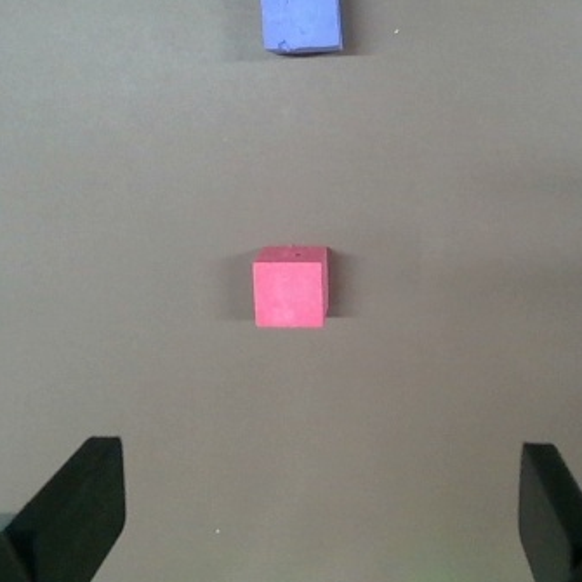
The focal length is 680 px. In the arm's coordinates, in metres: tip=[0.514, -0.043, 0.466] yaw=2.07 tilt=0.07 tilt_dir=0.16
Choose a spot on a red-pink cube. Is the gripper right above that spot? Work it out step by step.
Red-pink cube: pixel (287, 271)
Where the gripper would land: (365, 217)
Offset right in the picture ≈ -0.067 m
Offset up in the picture ≈ -0.039 m
Picture right, in the arm's axes = (cos(yaw), sin(yaw)) = (cos(2.07), sin(2.07)) = (-0.479, 0.878)
Picture up, in the arm's axes = (-sin(yaw), cos(yaw)) = (-0.878, -0.479)
Move = offset right × picture right + offset up × picture up = -0.067 × (-0.479, 0.878) + (-0.039) × (-0.878, -0.479) = (0.066, -0.040) m
Goal = tip + move = (0.514, -0.043) + (0.066, -0.040) = (0.580, -0.083) m
Distance to move = √(0.066² + (-0.040)²) = 0.077 m
Lined up (within 0.02 m)? 0.077 ≥ 0.02, so no
